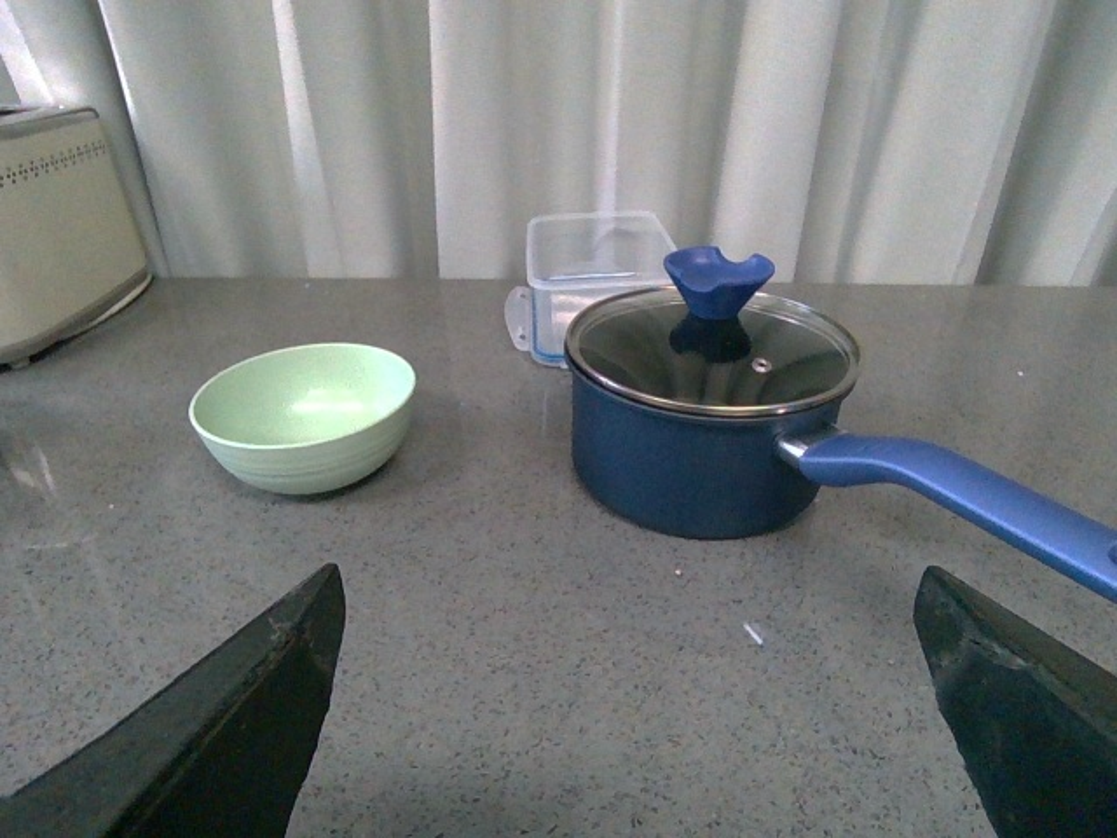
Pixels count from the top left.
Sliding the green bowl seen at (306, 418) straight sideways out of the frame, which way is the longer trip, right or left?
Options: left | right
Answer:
right
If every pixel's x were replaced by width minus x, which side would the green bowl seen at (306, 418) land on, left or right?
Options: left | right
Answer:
right
